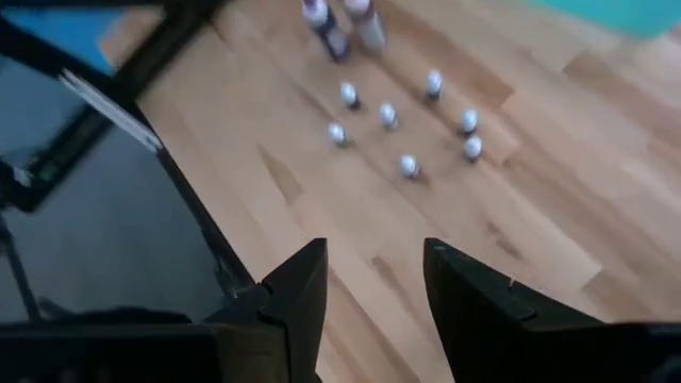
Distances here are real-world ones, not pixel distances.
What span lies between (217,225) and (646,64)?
1.778ft

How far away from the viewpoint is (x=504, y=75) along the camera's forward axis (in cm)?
40.3

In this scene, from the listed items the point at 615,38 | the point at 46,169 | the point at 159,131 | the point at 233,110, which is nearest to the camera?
the point at 615,38

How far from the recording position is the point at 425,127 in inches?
16.52

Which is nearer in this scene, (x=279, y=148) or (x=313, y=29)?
(x=313, y=29)

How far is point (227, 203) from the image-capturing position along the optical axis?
48.6cm

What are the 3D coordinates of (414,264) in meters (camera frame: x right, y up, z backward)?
(0.081, -0.081, -0.392)

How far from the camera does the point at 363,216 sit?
422 millimetres

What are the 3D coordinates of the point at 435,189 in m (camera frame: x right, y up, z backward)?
(0.108, 0.003, -0.401)

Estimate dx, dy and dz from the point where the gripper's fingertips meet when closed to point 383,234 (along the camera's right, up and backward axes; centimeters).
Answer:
(3.8, -3.1, -30.0)

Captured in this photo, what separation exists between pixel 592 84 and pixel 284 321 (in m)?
0.44

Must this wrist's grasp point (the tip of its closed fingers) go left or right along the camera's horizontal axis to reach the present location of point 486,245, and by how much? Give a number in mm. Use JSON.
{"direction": "right", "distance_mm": 145}

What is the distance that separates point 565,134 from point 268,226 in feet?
1.20

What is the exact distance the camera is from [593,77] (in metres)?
0.37

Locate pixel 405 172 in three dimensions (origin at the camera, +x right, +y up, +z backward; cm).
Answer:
(7.4, 2.3, -40.5)

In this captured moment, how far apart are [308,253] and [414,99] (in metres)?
0.38

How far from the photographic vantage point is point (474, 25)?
1.402 feet

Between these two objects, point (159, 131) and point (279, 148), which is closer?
point (279, 148)

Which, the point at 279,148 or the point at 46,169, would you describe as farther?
the point at 46,169

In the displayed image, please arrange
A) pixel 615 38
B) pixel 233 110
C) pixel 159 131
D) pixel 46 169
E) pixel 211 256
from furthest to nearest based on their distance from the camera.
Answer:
pixel 46 169 → pixel 159 131 → pixel 233 110 → pixel 211 256 → pixel 615 38

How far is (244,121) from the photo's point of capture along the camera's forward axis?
0.51 meters

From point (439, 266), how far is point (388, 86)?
0.39 meters

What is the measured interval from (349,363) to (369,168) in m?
0.23

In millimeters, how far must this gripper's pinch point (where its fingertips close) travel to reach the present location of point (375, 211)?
311

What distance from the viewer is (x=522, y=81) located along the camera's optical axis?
395 mm

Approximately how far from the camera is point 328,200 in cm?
44.0

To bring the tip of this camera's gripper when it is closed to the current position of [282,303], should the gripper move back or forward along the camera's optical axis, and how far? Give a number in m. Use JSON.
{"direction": "back", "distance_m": 0.044}
